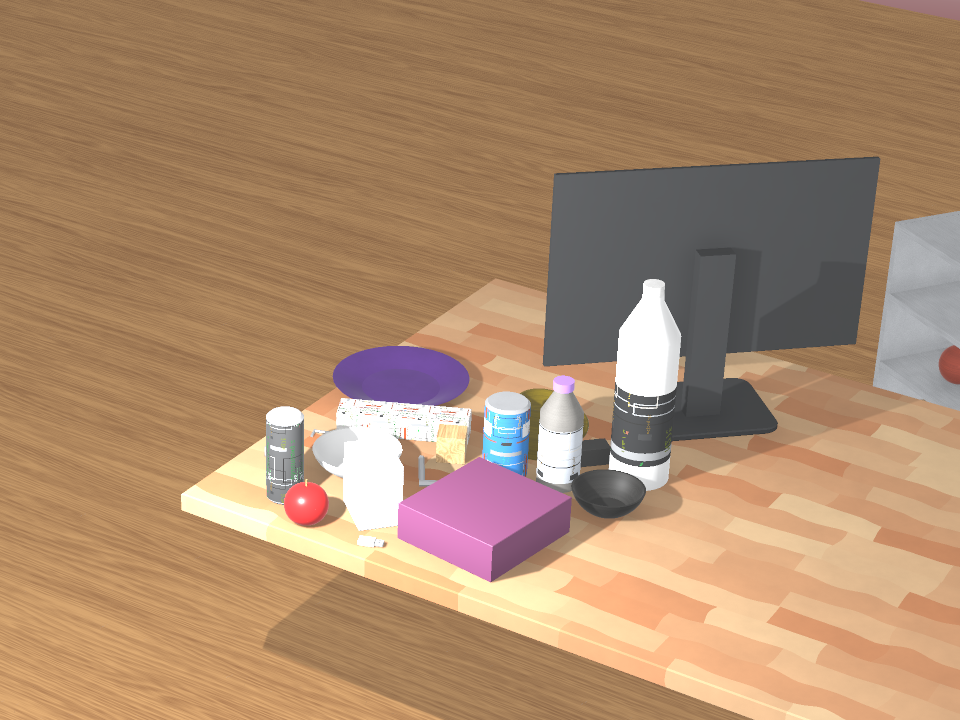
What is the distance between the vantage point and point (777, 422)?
131.99 inches

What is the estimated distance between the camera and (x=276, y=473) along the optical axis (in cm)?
306.8

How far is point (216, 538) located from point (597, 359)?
1.21 metres

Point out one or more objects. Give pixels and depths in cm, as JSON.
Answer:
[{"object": "bottle", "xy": [646, 389], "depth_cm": 309.3}]

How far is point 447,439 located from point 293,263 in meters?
2.25

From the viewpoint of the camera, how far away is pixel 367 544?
9.846ft

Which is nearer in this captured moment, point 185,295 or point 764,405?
point 764,405

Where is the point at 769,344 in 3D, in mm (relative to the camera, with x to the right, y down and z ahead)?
(444, -24, 3359)

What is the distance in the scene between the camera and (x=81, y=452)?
451.5cm

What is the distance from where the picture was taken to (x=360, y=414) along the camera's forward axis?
128.49 inches

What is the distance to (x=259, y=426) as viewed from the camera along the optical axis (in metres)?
4.64

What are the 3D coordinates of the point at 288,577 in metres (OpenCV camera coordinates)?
(-0.361, 0.410, 4.128)

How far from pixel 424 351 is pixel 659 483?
510 mm

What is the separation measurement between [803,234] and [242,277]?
227.6 centimetres

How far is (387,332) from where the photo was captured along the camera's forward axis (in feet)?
16.62

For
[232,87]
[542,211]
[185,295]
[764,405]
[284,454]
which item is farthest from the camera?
[232,87]

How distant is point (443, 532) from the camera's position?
296.2cm

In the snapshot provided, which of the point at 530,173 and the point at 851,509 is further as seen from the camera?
the point at 530,173
